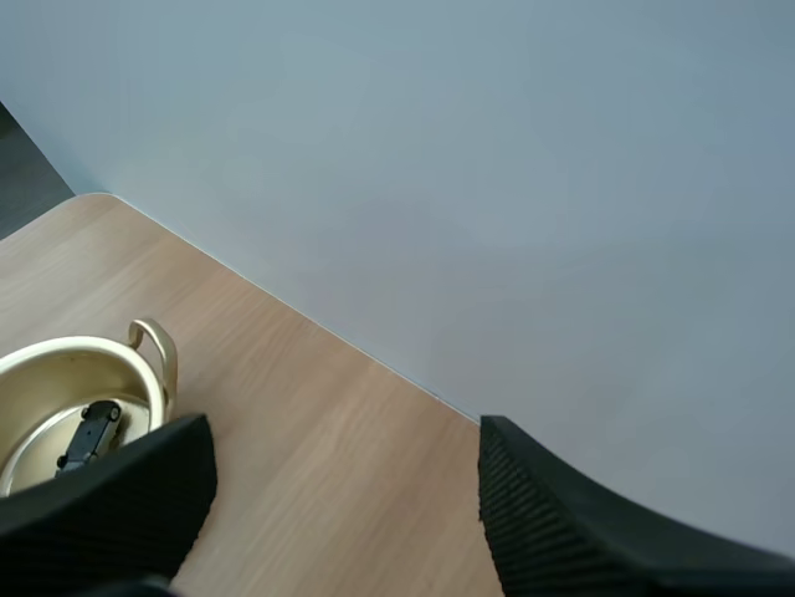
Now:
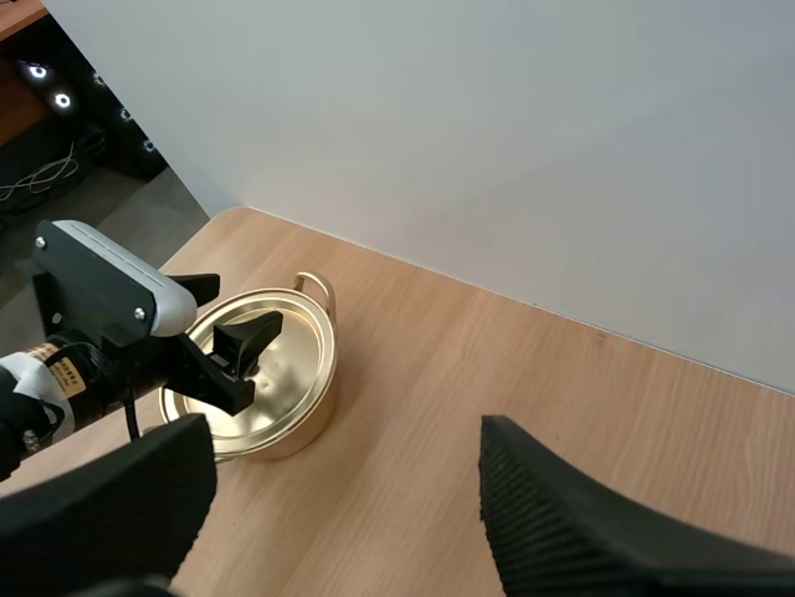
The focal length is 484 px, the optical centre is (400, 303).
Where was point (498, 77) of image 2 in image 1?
[412, 142]
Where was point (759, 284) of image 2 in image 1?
[697, 463]
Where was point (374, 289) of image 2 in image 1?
[247, 338]
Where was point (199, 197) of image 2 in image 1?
[59, 166]
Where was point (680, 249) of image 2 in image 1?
[612, 401]
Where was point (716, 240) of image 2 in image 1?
[658, 407]
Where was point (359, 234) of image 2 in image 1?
[241, 263]
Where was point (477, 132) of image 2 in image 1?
[380, 200]
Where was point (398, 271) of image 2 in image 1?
[280, 319]
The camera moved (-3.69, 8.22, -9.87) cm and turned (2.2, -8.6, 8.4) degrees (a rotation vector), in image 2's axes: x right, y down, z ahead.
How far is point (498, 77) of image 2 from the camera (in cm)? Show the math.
In image 1: (412, 142)
Lens distortion: small
Corrected for the turn = (412, 142) rotated by (-2.2, 8.6, -8.4) degrees = (462, 155)
Parallax in y = 155 − 77 = 78 px
Pixels from centre = 155 − 303 = -148 px
Depth = (focal length × move down − pixels from centre × move ahead) / parallax = (484 × 8.22 − (-148) × (-9.87)) / 78 = (3978.48 − 1460.76) / 78 = 2517.72 / 78 = 32.3 cm
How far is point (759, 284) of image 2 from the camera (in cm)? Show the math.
In image 1: (697, 463)
Lens distortion: small
Corrected for the turn = (697, 463) rotated by (-2.2, 8.6, -8.4) degrees = (838, 447)
Parallax in y = 447 − 284 = 163 px
Pixels from centre = 447 − 303 = 144 px
Depth = (focal length × move down − pixels from centre × move ahead) / parallax = (484 × 8.22 − 144 × (-9.87)) / 163 = (3978.48 − (-1421.28)) / 163 = 5399.76 / 163 = 33.1 cm
